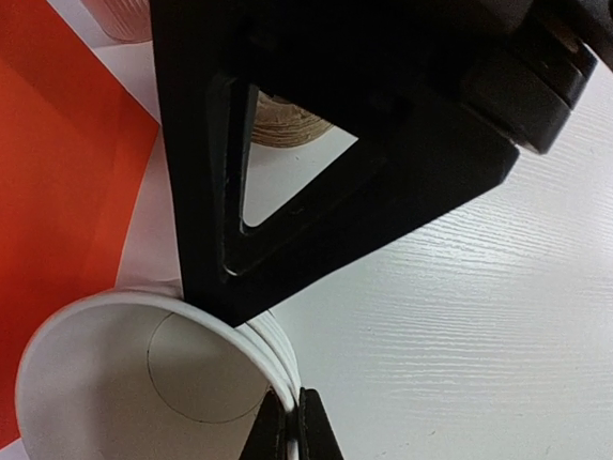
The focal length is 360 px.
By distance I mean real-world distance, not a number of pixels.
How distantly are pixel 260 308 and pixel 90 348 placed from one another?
66 mm

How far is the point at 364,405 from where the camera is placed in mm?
234

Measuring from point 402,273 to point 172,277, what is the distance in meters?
0.16

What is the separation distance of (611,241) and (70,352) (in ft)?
1.25

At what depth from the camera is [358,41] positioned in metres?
0.04

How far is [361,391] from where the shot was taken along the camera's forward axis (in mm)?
235

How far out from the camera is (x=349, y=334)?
0.24 metres

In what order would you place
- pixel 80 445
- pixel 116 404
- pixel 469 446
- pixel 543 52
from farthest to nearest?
pixel 469 446
pixel 116 404
pixel 80 445
pixel 543 52

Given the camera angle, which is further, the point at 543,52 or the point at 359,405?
the point at 359,405

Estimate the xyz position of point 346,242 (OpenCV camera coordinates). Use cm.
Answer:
(0.8, 0.2, 7.1)

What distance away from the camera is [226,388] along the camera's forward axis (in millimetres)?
155

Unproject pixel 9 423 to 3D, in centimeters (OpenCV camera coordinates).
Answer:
(-14.9, 10.0, 12.4)

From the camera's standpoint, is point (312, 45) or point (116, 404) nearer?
point (312, 45)

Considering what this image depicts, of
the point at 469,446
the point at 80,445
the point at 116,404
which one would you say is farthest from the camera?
the point at 469,446

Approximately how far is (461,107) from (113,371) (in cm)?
13.8

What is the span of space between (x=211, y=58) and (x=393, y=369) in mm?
236

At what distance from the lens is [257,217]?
244 millimetres

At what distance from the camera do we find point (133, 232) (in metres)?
0.24

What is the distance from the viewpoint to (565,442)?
23.2 cm

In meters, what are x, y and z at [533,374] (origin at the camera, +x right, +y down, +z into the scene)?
(0.181, 0.116, 0.237)

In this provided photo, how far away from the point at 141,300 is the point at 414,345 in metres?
0.20

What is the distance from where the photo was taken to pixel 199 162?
0.216 feet
